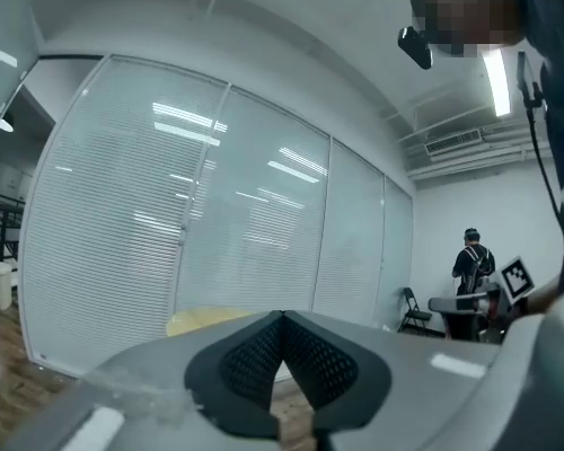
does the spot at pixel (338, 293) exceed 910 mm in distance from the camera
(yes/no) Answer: Yes.
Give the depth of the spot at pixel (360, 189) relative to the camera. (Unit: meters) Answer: 1.891 m.
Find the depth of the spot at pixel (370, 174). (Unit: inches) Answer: 80.2 in.
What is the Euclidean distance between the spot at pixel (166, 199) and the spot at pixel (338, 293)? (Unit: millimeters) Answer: 1708 mm.
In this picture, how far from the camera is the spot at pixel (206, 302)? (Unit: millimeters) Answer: 1039 mm.
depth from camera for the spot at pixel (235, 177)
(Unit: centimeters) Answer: 118.8 cm.
